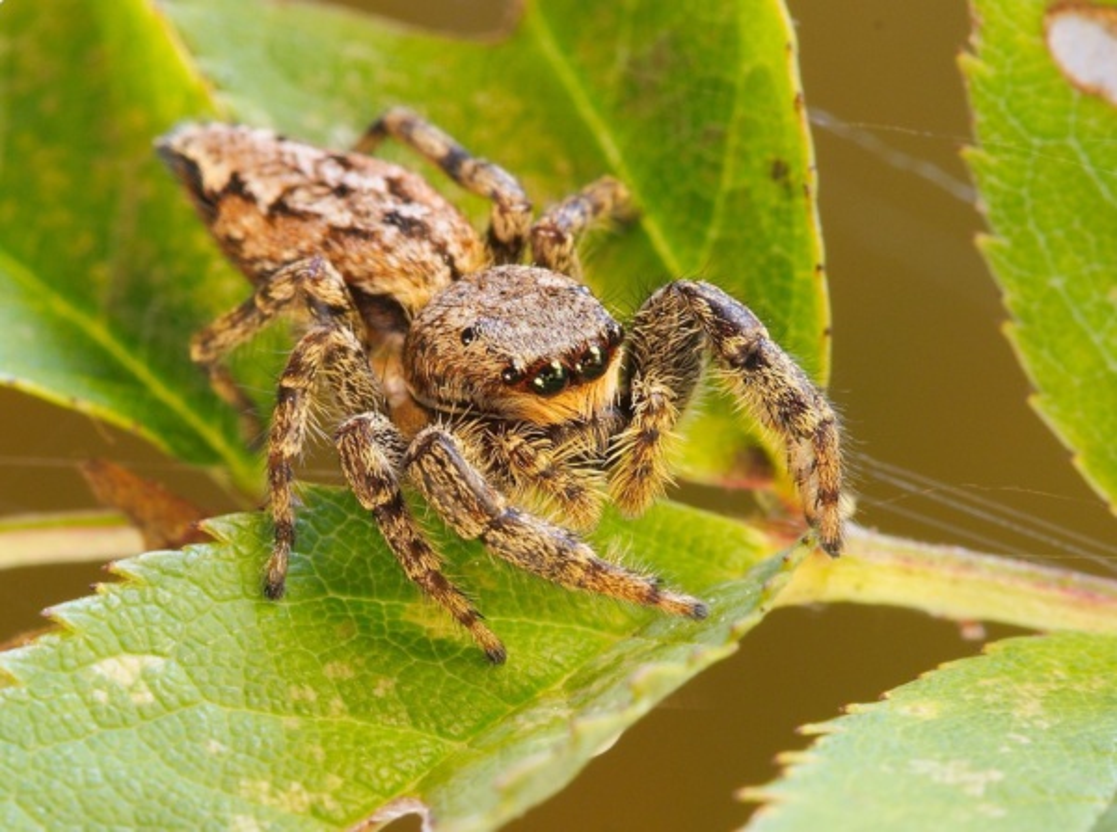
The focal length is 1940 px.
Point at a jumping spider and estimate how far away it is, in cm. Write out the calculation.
Pixel: (471, 356)
Edges: (159, 149), (840, 546)
Size in pixels = sqrt((840 - 159)**2 + (546 - 149)**2) = 788 px
True size ~ 1.2 cm
Distance = focal length * true size / size in pixels = 1940 * 1.2 / 788 = 3.0 cm
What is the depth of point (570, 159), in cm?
3.2
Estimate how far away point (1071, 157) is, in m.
0.027
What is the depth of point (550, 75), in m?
0.032
